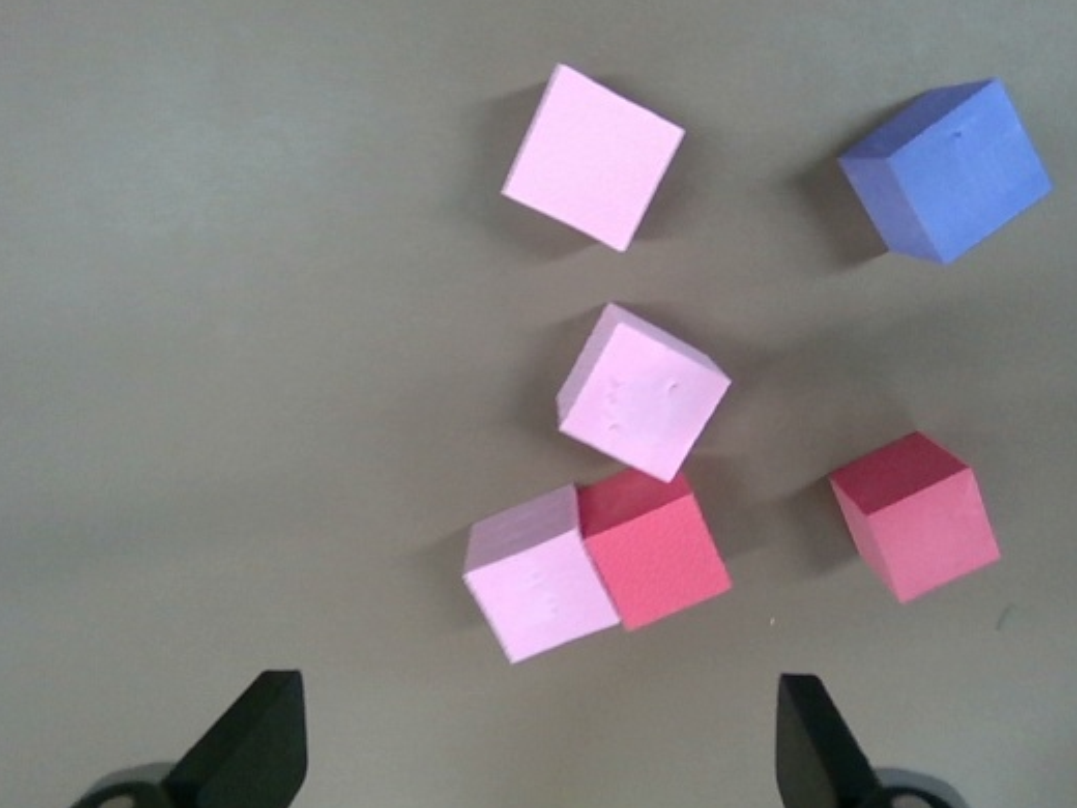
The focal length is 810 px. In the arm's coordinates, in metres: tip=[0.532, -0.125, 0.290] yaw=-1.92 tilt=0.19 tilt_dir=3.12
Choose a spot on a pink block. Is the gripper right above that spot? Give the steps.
Pink block: at (595, 152)
Spot straight below the gripper: (538, 387)
Gap right in the picture ≈ 0.029 m
Gap up in the picture ≈ 0.121 m
Picture right, in the arm's axes = (cos(yaw), sin(yaw)) = (cos(-1.92), sin(-1.92)) = (-0.342, -0.940)
Picture up, in the arm's axes = (-sin(yaw), cos(yaw)) = (0.940, -0.342)
Move = gap right · picture right + gap up · picture up = 0.029 · (-0.342, -0.940) + 0.121 · (0.940, -0.342) = (0.104, -0.069) m
Target = tip + move = (0.532, -0.125) + (0.104, -0.069) = (0.636, -0.194) m
Distance to move = √(0.104² + (-0.069)²) = 0.125 m
Lined up (within 0.02 m)? 0.125 ≥ 0.02, so no
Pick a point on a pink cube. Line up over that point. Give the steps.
Pink cube: at (641, 394)
Spot straight below the gripper: (538, 387)
Gap right in the picture ≈ 0.050 m
Gap up in the picture ≈ 0.010 m
Picture right, in the arm's axes = (cos(yaw), sin(yaw)) = (cos(-1.92), sin(-1.92)) = (-0.342, -0.940)
Picture up, in the arm's axes = (-sin(yaw), cos(yaw)) = (0.940, -0.342)
Move = gap right · picture right + gap up · picture up = 0.050 · (-0.342, -0.940) + 0.010 · (0.940, -0.342) = (-0.008, -0.050) m
Target = tip + move = (0.532, -0.125) + (-0.008, -0.050) = (0.524, -0.175) m
Distance to move = √((-0.008)² + (-0.050)²) = 0.051 m
Lined up to begin with (within 0.02 m)? 0.051 ≥ 0.02, so no
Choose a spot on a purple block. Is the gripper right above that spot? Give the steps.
Purple block: at (949, 168)
Spot straight below the gripper: (538, 387)
Gap right in the picture ≈ 0.191 m
Gap up in the picture ≈ 0.111 m
Picture right, in the arm's axes = (cos(yaw), sin(yaw)) = (cos(-1.92), sin(-1.92)) = (-0.342, -0.940)
Picture up, in the arm's axes = (-sin(yaw), cos(yaw)) = (0.940, -0.342)
Move = gap right · picture right + gap up · picture up = 0.191 · (-0.342, -0.940) + 0.111 · (0.940, -0.342) = (0.039, -0.218) m
Target = tip + move = (0.532, -0.125) + (0.039, -0.218) = (0.571, -0.343) m
Distance to move = √(0.039² + (-0.218)²) = 0.221 m
Lined up (within 0.02 m)? 0.221 ≥ 0.02, so no
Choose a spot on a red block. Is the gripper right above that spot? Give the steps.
Red block: at (651, 545)
Spot straight below the gripper: (538, 387)
Gap right in the picture ≈ 0.055 m
Gap up in the picture ≈ -0.072 m
Picture right, in the arm's axes = (cos(yaw), sin(yaw)) = (cos(-1.92), sin(-1.92)) = (-0.342, -0.940)
Picture up, in the arm's axes = (-sin(yaw), cos(yaw)) = (0.940, -0.342)
Move = gap right · picture right + gap up · picture up = 0.055 · (-0.342, -0.940) + (-0.072) · (0.940, -0.342) = (-0.086, -0.027) m
Target = tip + move = (0.532, -0.125) + (-0.086, -0.027) = (0.446, -0.152) m
Distance to move = √((-0.086)² + (-0.027)²) = 0.090 m
Lined up (within 0.02 m)? 0.090 ≥ 0.02, so no
